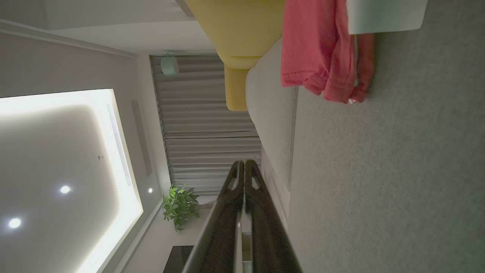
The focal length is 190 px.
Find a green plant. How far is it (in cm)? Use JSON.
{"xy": [179, 207], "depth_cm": 327.6}
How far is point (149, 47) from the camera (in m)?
2.562
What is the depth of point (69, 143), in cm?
210.6
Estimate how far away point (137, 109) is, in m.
3.390
